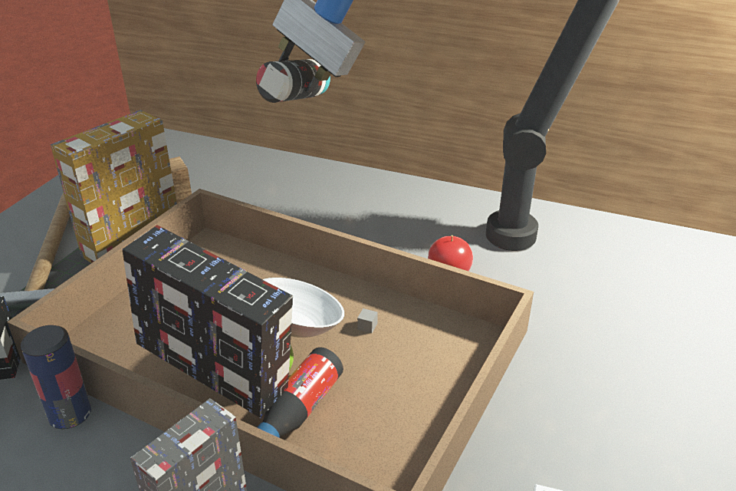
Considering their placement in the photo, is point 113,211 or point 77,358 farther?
point 113,211

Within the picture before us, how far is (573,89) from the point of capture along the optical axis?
123.2cm

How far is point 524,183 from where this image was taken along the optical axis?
1.172 meters

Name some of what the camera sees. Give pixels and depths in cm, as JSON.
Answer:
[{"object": "bottle", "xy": [303, 392], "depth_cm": 89.4}, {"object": "cube", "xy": [367, 321], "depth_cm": 104.3}]

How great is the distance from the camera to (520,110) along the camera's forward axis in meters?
1.287

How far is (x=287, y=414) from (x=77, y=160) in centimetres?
51.2

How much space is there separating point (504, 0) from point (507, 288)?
1.633 feet

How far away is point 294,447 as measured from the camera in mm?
793

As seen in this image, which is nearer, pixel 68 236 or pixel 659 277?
pixel 659 277

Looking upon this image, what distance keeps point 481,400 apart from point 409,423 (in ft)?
0.314

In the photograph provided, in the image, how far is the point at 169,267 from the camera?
0.804m

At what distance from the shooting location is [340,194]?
138.2cm

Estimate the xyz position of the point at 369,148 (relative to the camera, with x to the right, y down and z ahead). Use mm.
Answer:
(4, -195, 1446)

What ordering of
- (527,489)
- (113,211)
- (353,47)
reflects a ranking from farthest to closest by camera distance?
(113,211) → (353,47) → (527,489)

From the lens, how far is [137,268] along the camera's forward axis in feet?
2.703

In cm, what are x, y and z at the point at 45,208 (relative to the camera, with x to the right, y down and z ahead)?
(-59.9, -6.9, 133.8)

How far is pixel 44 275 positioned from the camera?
44.85 inches

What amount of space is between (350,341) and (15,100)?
11.875 feet
